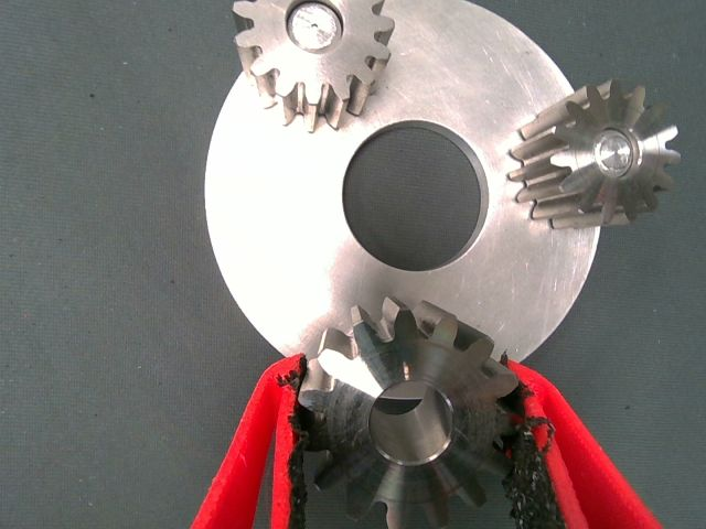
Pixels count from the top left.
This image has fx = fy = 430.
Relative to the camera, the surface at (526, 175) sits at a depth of 14.4 cm.
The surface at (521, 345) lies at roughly 15.5 cm from the camera.
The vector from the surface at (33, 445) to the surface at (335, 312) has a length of 10.8 cm.
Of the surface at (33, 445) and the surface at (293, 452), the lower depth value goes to the surface at (293, 452).
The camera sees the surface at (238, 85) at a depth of 13.8 cm.
